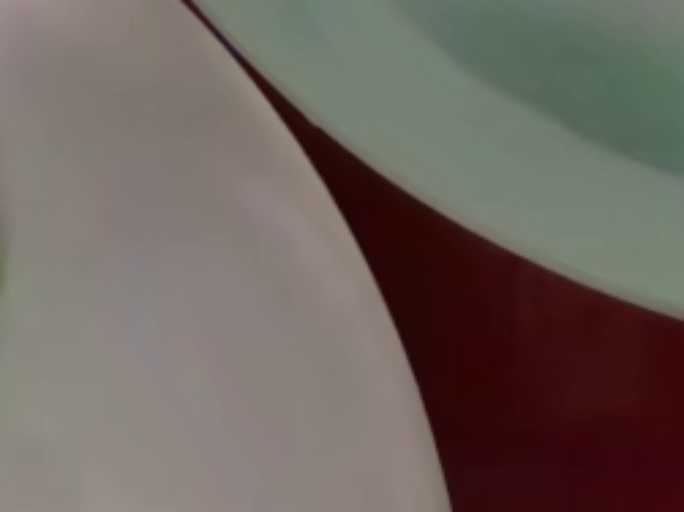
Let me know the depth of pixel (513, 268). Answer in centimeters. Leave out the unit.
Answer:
9.7
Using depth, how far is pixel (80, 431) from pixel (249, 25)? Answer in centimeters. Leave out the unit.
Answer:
5.8
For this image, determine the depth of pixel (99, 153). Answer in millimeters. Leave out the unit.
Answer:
113
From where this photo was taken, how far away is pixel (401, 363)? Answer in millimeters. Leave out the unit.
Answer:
98
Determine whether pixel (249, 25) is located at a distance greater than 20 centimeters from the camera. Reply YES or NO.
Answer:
NO.
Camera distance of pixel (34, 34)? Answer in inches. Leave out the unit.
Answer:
4.5
